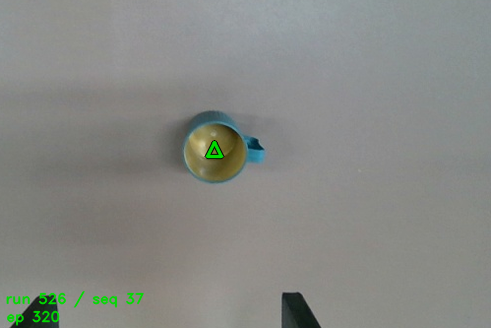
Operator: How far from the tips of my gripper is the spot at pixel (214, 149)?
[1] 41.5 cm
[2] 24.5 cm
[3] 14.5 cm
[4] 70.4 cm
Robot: 1
